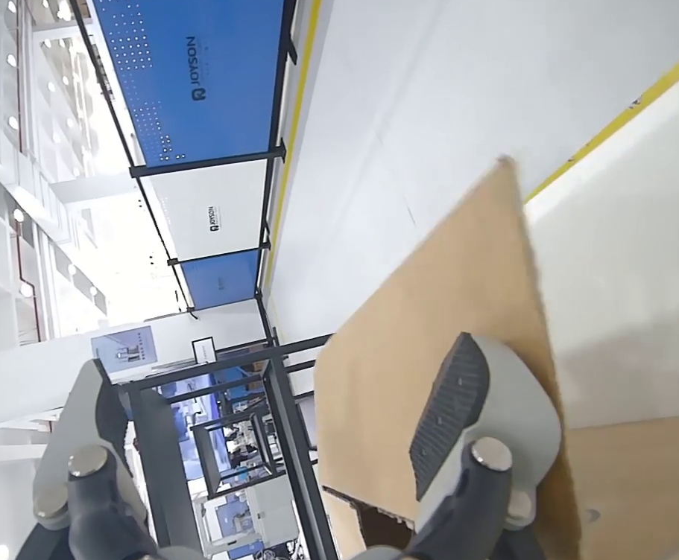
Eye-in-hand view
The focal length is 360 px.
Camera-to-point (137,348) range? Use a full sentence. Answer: Measured from the camera, point (137,348) is 12 ft away.
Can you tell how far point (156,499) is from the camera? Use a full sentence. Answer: From the lens, point (156,499) is about 2 ft away.
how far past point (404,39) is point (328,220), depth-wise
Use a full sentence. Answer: The difference in camera distance, point (328,220) minus point (404,39), is 3 ft.
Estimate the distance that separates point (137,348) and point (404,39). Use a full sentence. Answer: Taking depth into account, point (137,348) and point (404,39) are 12 ft apart.
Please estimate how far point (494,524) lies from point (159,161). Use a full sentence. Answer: In the real scene, point (494,524) and point (159,161) are separated by 10 ft, point to point.
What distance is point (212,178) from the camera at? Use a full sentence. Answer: The z-distance from the camera to point (212,178) is 9 ft.
